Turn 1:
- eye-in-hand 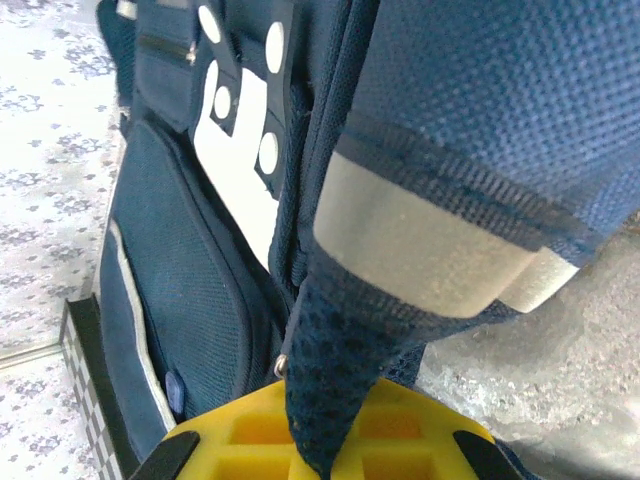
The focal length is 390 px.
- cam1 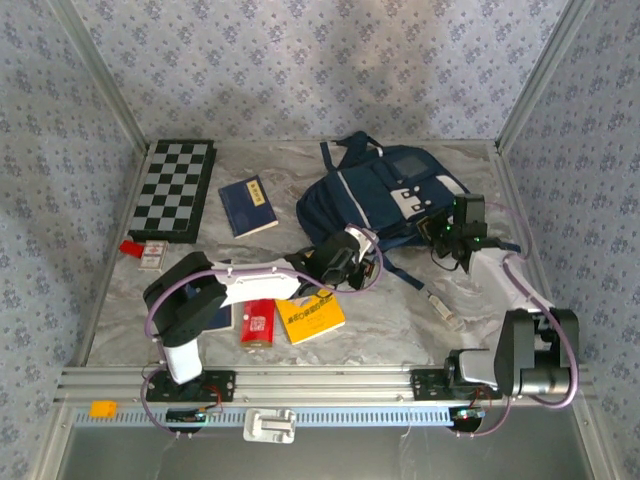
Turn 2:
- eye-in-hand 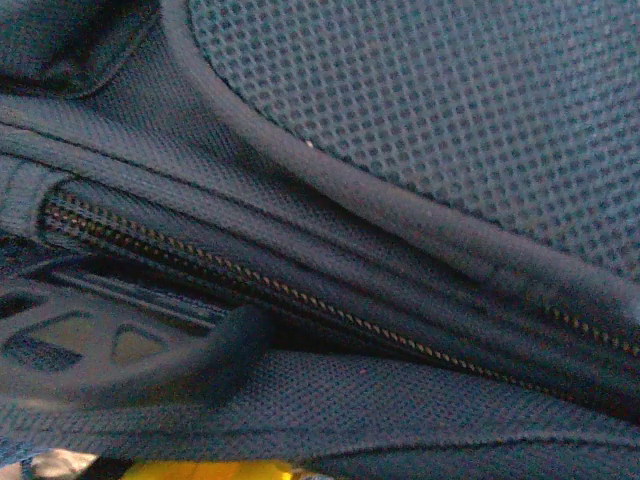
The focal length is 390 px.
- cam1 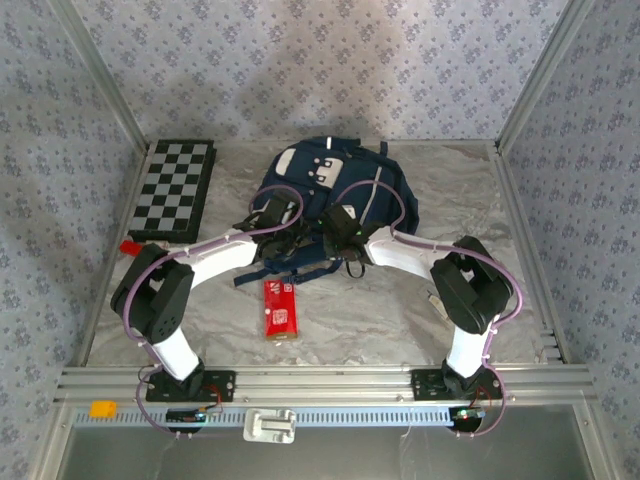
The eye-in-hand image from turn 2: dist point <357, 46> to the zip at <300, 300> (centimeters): 5
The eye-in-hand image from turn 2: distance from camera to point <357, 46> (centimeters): 7
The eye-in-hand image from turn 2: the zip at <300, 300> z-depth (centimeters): 7
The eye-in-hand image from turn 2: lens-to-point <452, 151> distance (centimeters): 6
